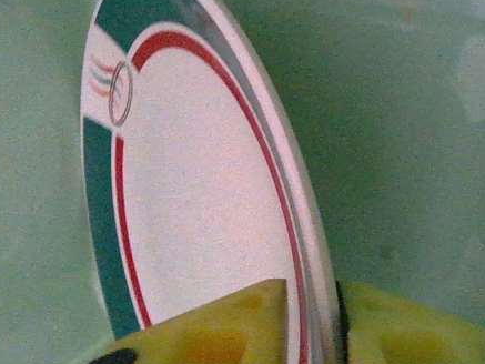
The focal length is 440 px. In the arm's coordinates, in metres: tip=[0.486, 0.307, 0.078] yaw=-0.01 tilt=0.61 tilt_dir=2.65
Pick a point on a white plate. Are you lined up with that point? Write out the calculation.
White plate: pixel (195, 192)
Going straight down, the gripper lands at: (405, 217)
Error right in the picture ≈ -0.071 m
Error up in the picture ≈ 0.003 m
Picture right, in the arm's axes = (cos(yaw), sin(yaw)) = (cos(-0.01), sin(-0.01)) = (1.000, -0.010)
Picture up, in the arm's axes = (-sin(yaw), cos(yaw)) = (0.010, 1.000)
Move = error right × picture right + error up × picture up = -0.071 × (1.000, -0.010) + 0.003 × (0.010, 1.000) = (-0.071, 0.004) m
New position = tip + move = (0.486, 0.307) + (-0.071, 0.004) = (0.415, 0.311) m
Distance to move = √((-0.071)² + 0.004²) = 0.071 m
Lined up (within 0.02 m)? 0.071 ≥ 0.02, so no
